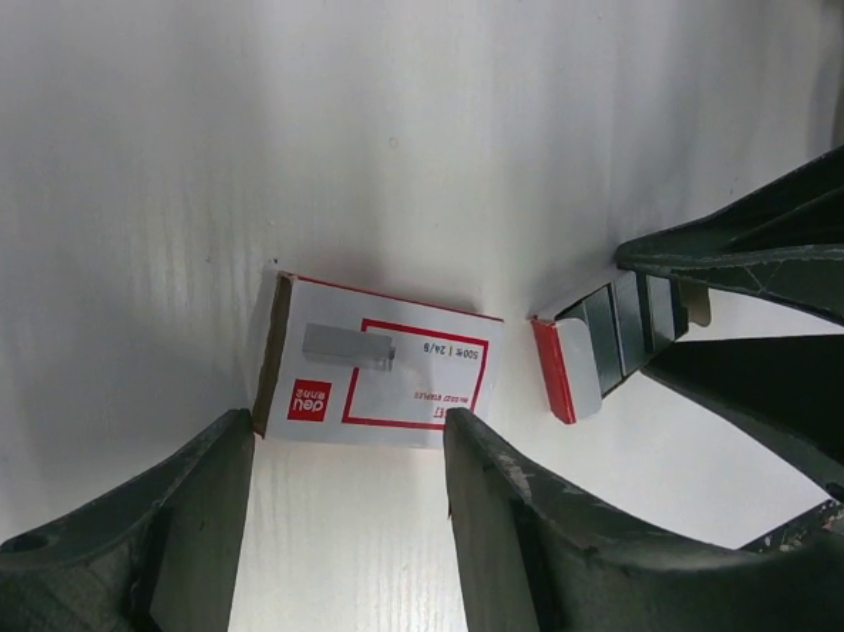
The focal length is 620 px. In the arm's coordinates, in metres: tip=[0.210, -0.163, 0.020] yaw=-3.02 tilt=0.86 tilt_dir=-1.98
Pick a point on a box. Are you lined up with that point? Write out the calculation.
Box: pixel (380, 359)
Spot straight below the gripper: (330, 412)
Offset right in the image ≈ 0.016 m
Offset up in the image ≈ 0.012 m
Image right, in the arm's axes = (cos(yaw), sin(yaw)) = (cos(-3.02), sin(-3.02)) = (-0.993, -0.121)
Image up, in the arm's axes = (-sin(yaw), cos(yaw)) = (0.121, -0.993)
Move = offset right × image right + offset up × image up = 0.016 × (-0.993, -0.121) + 0.012 × (0.121, -0.993) = (-0.014, -0.014) m
Target = tip + move = (0.210, -0.163) + (-0.014, -0.014) = (0.196, -0.177) m
Length of the move = √((-0.014)² + (-0.014)²) = 0.01980 m
Lined up (within 0.02 m)? 0.01980 < 0.02, so yes
